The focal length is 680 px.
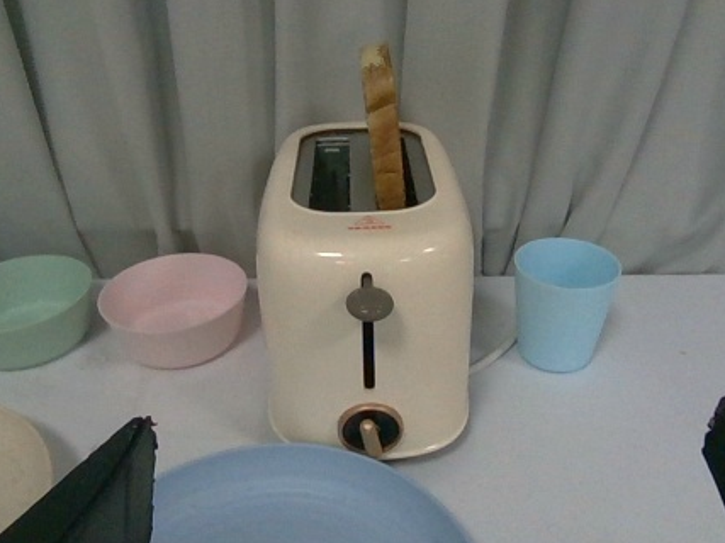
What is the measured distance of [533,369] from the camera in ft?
1.70

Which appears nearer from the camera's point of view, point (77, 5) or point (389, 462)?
point (389, 462)

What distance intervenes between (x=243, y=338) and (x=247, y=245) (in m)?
0.09

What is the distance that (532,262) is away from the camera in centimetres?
52.3

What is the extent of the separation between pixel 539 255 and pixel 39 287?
0.42 m

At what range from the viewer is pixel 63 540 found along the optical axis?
73mm

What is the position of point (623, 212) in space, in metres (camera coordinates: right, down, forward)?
(0.225, -0.051, 0.585)

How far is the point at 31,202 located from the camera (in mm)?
569

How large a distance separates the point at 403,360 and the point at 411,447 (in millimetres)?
66

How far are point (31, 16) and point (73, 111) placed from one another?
2.93 inches

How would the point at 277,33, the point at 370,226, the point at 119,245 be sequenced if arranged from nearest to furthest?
the point at 370,226 < the point at 277,33 < the point at 119,245

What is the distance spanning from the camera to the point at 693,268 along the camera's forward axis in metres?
0.63

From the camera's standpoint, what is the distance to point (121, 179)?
56.0 cm

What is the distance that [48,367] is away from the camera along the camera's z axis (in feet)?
1.72

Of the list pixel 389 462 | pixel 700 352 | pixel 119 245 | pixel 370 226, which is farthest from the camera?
pixel 119 245

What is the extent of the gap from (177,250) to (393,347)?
0.29m

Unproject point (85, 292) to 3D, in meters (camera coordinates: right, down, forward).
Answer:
(-0.224, 0.017, 0.541)

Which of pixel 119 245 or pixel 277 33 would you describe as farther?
pixel 119 245

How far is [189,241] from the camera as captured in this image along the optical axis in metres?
0.60

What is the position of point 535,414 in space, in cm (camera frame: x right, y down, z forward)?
(12.1, 10.1, 47.7)

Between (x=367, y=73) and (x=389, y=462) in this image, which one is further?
(x=389, y=462)

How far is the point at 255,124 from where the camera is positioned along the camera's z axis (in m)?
0.53

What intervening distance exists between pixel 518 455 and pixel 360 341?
14.7cm
